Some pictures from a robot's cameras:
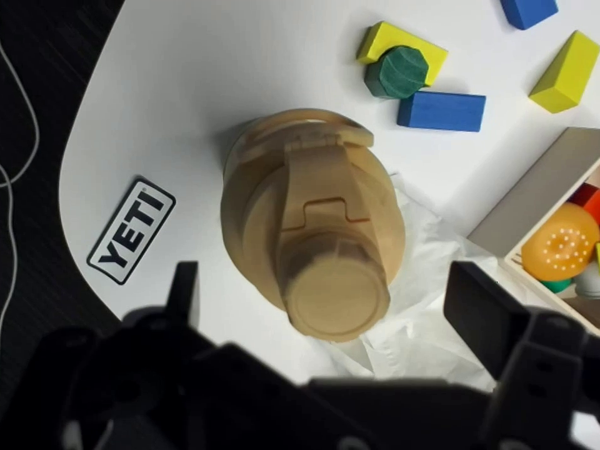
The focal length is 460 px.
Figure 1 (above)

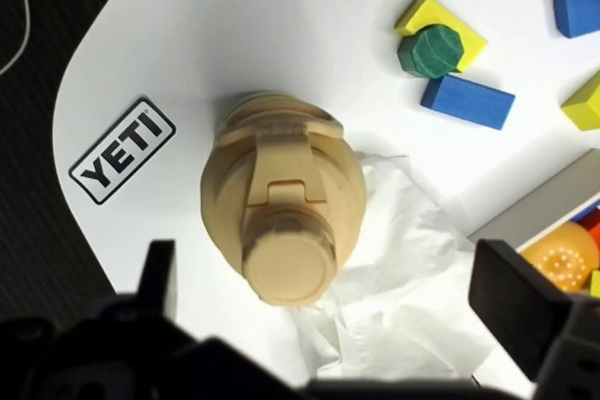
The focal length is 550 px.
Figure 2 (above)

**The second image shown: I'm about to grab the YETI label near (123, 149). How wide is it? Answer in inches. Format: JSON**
{"estimate_in": 1.7}

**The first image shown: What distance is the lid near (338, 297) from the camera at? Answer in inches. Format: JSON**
{"estimate_in": 6.5}

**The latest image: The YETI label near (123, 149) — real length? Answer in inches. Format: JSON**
{"estimate_in": 4.0}

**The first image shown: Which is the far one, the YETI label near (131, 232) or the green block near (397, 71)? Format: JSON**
{"estimate": "YETI label"}

